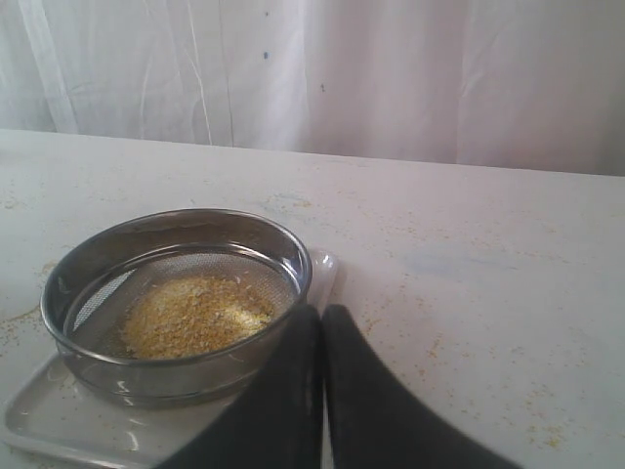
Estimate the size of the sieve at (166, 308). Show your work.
Actual span ≈ 18.6 cm
Opposite edges: (50, 332), (311, 280)
Span in the image = √((311 − 50)² + (332 − 280)²) = 266 px
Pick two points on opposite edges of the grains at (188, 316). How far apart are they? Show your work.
Actual span ≈ 12.3 cm
Opposite edges: (120, 331), (268, 299)
Span in the image = √((268 − 120)² + (331 − 299)²) = 151 px
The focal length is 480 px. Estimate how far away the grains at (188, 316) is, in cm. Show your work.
Depth = focal length × actual span ÷ span in the image = 480 × 12.3 ÷ 151 = 39.1 cm
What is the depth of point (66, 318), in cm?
38.6
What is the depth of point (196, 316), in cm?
38.5
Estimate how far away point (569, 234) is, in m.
0.531
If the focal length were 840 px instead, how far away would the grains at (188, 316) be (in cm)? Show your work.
Depth = focal length × actual span ÷ span in the image = 840 × 12.3 ÷ 151 = 68.4 cm
